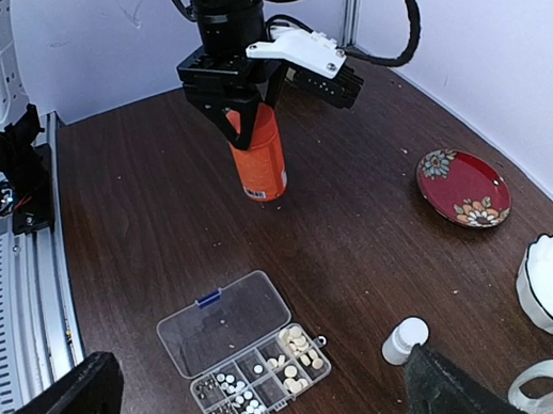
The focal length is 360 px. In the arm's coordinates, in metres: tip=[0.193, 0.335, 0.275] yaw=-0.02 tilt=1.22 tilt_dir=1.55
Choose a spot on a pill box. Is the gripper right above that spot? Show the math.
Pill box: pixel (237, 329)
Going straight down, the gripper lands: below the image
Error right in the image ≈ -0.030 m
Error up in the image ≈ 0.126 m
Image right, in the arm's axes = (cos(yaw), sin(yaw)) = (cos(-0.02), sin(-0.02)) = (1.000, -0.020)
Image up, in the arm's axes = (-sin(yaw), cos(yaw)) = (0.020, 1.000)
Move = error right × image right + error up × image up = -0.030 × (1.000, -0.020) + 0.126 × (0.020, 1.000) = (-0.027, 0.127) m
New position = tip + move = (0.193, 0.335) + (-0.027, 0.127) = (0.166, 0.462) m
Distance to move = √((-0.027)² + 0.127²) = 0.130 m
Lined up (within 0.02 m)? 0.130 ≥ 0.02, so no
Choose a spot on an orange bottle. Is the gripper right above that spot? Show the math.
Orange bottle: pixel (261, 168)
Going straight down, the gripper lands: below the image
Error right in the image ≈ -0.001 m
Error up in the image ≈ 0.261 m
Image right, in the arm's axes = (cos(yaw), sin(yaw)) = (cos(-0.02), sin(-0.02)) = (1.000, -0.020)
Image up, in the arm's axes = (-sin(yaw), cos(yaw)) = (0.020, 1.000)
Move = error right × image right + error up × image up = -0.001 × (1.000, -0.020) + 0.261 × (0.020, 1.000) = (0.004, 0.261) m
New position = tip + move = (0.193, 0.335) + (0.004, 0.261) = (0.197, 0.596) m
Distance to move = √(0.004² + 0.261²) = 0.261 m
Lined up (within 0.02 m)? 0.261 ≥ 0.02, so no
